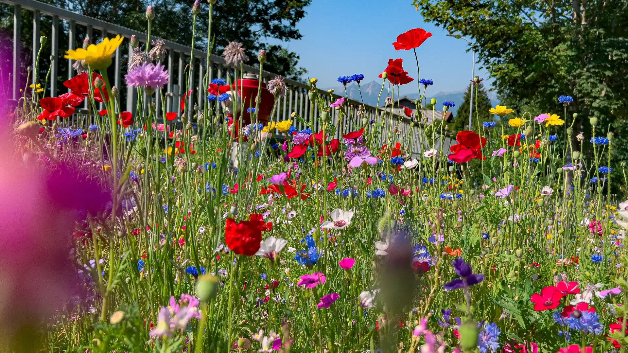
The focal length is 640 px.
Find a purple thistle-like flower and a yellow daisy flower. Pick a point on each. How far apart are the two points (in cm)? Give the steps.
Purple thistle-like flower: pixel (148, 77), depth: about 67.9 cm
Yellow daisy flower: pixel (96, 53), depth: about 59.6 cm
Difference in the image plane: about 2.7 cm
Depth difference = 67.9 - 59.6 = 8.3 cm
Distance = sqrt(difference in the image plane^2 + depth difference^2) = sqrt(2.7^2 + 8.3^2) = 8.7 cm
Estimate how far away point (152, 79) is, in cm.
68.0
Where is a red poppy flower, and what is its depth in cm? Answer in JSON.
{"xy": [84, 88], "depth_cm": 82.9}
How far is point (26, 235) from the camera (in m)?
0.47
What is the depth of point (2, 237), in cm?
46.9
